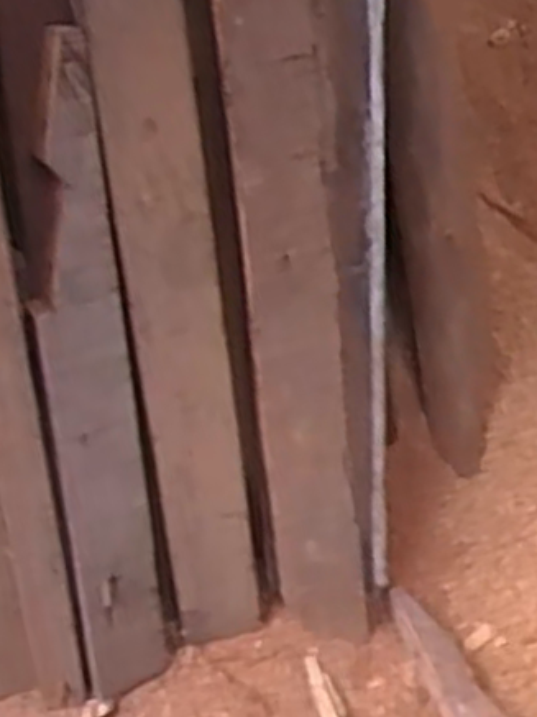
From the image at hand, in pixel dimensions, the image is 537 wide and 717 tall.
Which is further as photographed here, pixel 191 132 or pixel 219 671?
pixel 219 671

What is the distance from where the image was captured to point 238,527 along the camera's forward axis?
4.443 feet

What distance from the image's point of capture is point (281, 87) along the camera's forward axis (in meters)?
1.111

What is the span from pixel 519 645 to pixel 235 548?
424 millimetres

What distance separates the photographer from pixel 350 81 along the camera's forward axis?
1166mm

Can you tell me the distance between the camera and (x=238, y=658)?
1.399 meters

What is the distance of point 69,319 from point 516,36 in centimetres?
102.8

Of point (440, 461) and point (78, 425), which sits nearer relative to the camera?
point (78, 425)

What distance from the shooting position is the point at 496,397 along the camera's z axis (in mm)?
1507

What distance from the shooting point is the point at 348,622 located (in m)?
1.417

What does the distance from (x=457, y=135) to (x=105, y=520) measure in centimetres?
62.7

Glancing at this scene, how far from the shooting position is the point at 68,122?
106.4cm

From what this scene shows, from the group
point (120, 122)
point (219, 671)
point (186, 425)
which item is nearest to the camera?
point (120, 122)

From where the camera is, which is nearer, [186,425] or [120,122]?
[120,122]

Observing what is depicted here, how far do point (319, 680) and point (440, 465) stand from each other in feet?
1.122

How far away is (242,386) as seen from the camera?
1.244m

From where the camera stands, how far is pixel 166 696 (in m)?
1.360

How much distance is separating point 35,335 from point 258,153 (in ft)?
1.022

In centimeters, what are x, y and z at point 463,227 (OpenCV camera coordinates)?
(24.8, -16.8, 137.1)

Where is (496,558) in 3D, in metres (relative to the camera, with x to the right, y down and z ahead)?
(0.317, 0.279, 1.515)

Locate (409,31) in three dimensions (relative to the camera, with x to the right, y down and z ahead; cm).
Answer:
(15.4, -35.9, 117.1)

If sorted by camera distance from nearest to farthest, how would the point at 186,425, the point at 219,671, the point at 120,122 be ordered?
the point at 120,122 < the point at 186,425 < the point at 219,671

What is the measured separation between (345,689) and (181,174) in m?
0.709
